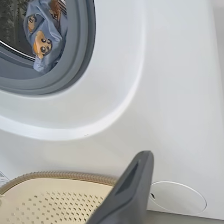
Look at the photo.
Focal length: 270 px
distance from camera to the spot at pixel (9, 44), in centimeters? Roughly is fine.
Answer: Roughly 50 cm from the viewpoint.
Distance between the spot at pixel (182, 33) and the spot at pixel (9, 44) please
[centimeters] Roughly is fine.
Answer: That's roughly 34 cm.
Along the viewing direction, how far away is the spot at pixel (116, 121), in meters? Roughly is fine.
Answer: It's roughly 0.36 m from the lens.
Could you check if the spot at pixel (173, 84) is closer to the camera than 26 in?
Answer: Yes
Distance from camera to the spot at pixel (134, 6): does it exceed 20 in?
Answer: No
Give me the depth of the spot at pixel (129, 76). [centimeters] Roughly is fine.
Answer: 32 cm from the camera.
